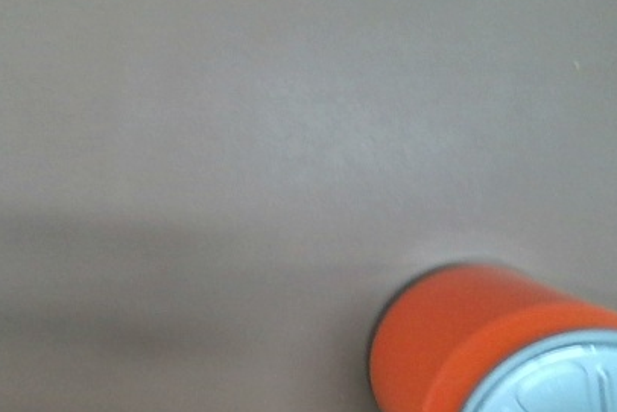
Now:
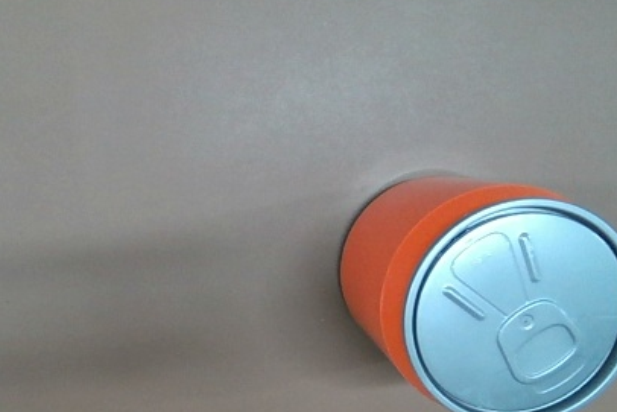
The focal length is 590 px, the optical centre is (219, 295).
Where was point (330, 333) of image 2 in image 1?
[347, 411]
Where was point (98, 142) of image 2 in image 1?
[133, 165]
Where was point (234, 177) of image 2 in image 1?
[275, 228]
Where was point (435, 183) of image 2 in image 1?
[496, 278]
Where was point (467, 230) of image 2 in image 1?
[541, 354]
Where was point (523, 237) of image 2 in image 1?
[603, 374]
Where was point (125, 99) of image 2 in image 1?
[171, 125]
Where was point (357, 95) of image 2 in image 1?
[423, 164]
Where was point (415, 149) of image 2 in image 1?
[474, 233]
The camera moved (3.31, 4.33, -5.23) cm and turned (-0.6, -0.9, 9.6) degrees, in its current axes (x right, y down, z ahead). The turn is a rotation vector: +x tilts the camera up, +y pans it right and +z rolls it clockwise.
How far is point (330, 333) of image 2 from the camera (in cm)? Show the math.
Match in image 1: (347, 411)
Lens distortion: small
Without the rotation = (347, 411) rotated by (0.6, 0.9, -9.6) degrees = (374, 381)
Disparity in y = 381 - 333 = 48 px
Pixels from centre = 381 - 295 = 86 px
Depth = (focal length * move down - pixels from centre * move ahead) / disparity = (590 * 4.33 - 86 * (-5.23)) / 48 = (2554.7 - (-449.78)) / 48 = 3004.48 / 48 = 62.6 cm
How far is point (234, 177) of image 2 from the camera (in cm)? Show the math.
Match in image 1: (275, 228)
Lens distortion: small
Without the rotation = (275, 228) rotated by (0.6, 0.9, -9.6) degrees = (272, 212)
Disparity in x = 272 - 234 = 38 px
Pixels from centre = 272 - 219 = 53 px
Depth = (focal length * move right - pixels from centre * move ahead) / disparity = (590 * 3.31 - 53 * (-5.23)) / 38 = (1952.9 - (-277.19)) / 38 = 2230.09 / 38 = 58.7 cm
